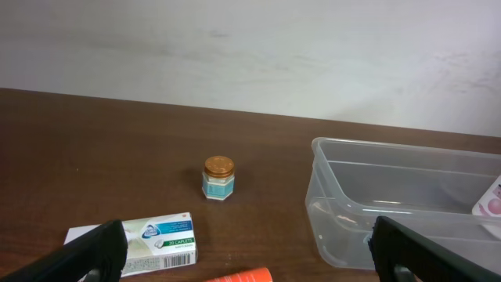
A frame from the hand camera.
- If something struck the container at pixel 419,185 on its right as seen in the photo, would the container at pixel 419,185 move toward the edge or the middle of the frame? Return JSON.
- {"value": "the middle"}
- Which half of the photo would a careless crop have to discard to lose the container at pixel 419,185, right or left? Return JSON.
- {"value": "right"}
